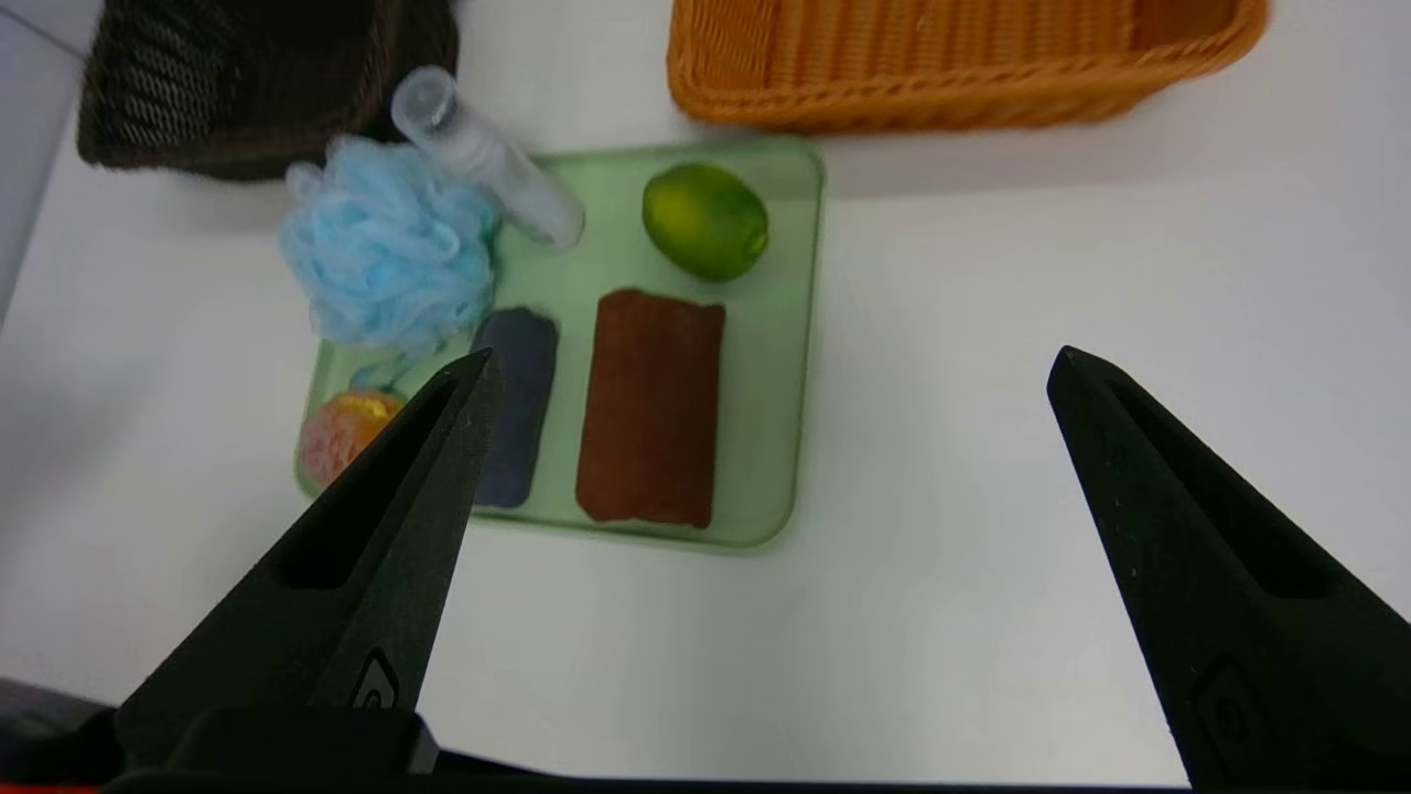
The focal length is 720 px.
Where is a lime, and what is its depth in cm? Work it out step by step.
Pixel: (706, 221)
Opposite edges: (659, 173), (752, 266)
Apparent size = √((752 − 659)² + (266 − 173)²) = 132 px
Real size ≈ 7.6 cm
Depth = focal length × real size ÷ apparent size = 720 × 7.6 ÷ 132 = 41.5 cm
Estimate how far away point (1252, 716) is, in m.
0.075
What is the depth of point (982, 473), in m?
0.395
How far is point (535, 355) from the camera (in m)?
0.455
